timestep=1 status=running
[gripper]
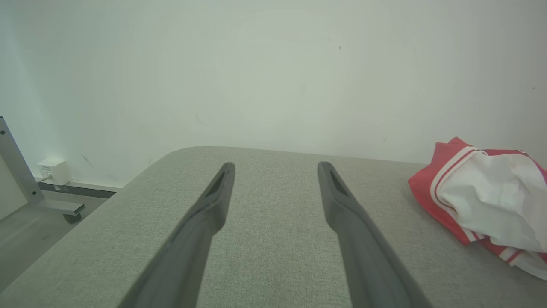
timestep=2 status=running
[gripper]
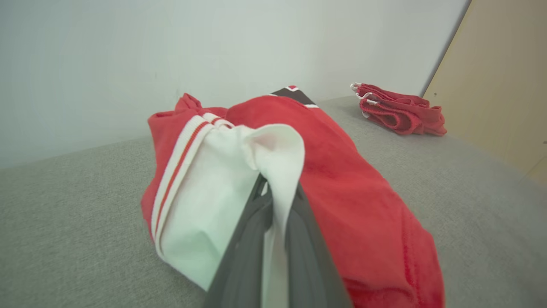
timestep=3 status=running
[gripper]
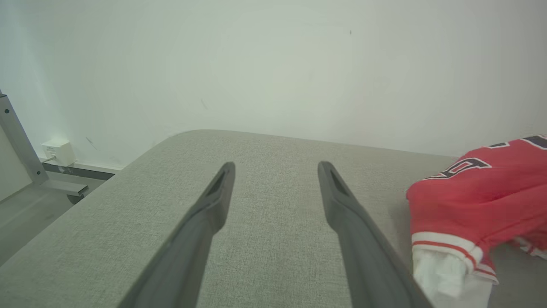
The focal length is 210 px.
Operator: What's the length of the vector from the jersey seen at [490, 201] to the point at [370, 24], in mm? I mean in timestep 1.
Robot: I'd say 500 mm.
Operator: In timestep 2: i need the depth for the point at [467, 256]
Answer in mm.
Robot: It's roughly 204 mm from the lens.
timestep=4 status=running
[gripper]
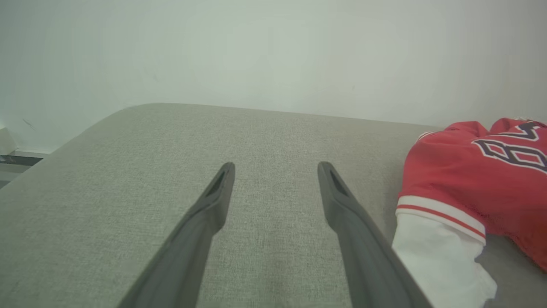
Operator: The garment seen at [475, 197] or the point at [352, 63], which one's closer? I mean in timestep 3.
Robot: The nearer one is the garment seen at [475, 197].
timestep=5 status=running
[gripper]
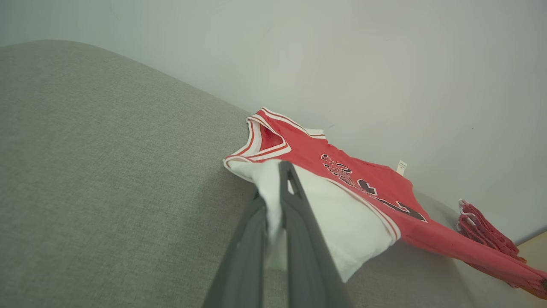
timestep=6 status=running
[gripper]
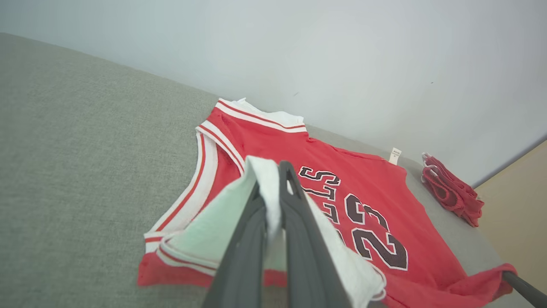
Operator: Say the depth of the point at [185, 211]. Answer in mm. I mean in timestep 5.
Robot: It's about 190 mm away.
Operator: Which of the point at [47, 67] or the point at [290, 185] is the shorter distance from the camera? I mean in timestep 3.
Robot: It's the point at [290, 185].
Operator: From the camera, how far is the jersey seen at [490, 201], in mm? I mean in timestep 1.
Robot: Looks like 226 mm.
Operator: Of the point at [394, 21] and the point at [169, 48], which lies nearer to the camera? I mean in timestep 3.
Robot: The point at [394, 21], by the look of it.
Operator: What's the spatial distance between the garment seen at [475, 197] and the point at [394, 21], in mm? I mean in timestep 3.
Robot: Somewhere around 507 mm.
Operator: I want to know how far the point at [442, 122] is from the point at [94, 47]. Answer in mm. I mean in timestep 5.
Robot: Around 848 mm.
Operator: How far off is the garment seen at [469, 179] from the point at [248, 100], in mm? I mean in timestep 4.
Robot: I get 544 mm.
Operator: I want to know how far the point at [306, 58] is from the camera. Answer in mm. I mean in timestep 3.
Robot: I'd say 566 mm.
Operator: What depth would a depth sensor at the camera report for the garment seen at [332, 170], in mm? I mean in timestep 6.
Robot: Depth: 334 mm.
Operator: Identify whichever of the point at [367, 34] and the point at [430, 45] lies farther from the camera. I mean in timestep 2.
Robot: I think the point at [430, 45].
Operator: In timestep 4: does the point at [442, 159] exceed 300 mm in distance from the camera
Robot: No.
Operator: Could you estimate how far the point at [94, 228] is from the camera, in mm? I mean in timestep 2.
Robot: It's about 165 mm away.
